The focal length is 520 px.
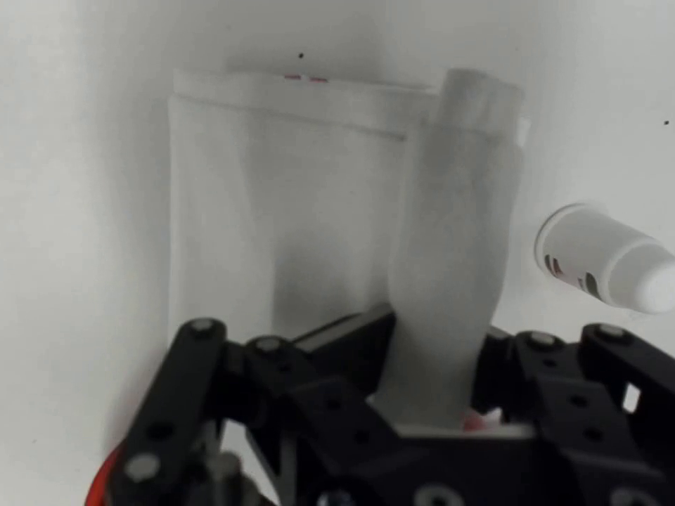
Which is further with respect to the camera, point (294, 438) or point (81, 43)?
point (81, 43)

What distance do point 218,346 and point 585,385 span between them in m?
0.078

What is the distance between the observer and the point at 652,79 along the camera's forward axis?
0.993 feet

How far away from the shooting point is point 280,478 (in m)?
0.106

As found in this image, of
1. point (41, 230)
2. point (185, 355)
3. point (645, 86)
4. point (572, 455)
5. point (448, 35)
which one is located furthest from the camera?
point (645, 86)

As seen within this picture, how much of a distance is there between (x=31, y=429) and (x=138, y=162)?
16.1cm

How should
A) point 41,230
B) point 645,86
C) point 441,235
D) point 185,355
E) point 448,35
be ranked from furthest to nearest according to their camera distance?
point 645,86 > point 448,35 > point 41,230 > point 441,235 > point 185,355

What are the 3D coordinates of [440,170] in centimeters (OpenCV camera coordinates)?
(2.8, -2.2, 14.2)

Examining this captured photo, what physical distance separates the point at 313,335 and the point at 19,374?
0.693 feet

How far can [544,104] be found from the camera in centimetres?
29.0

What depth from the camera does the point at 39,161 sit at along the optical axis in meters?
0.231

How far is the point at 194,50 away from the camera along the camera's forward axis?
0.767 feet

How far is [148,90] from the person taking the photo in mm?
234

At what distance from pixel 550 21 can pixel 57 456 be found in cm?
35.7

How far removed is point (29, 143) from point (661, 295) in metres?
0.307

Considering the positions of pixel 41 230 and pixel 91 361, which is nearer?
pixel 41 230

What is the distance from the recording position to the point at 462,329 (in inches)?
5.48

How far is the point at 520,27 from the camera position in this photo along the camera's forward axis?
273mm

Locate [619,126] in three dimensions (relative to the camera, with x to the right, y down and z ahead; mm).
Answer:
(160, -72, 307)

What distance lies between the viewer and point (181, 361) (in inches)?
4.43

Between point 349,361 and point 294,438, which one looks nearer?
point 294,438

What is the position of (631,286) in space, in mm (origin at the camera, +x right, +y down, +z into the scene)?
(143, 16, 264)

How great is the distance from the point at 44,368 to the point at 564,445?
0.861 feet
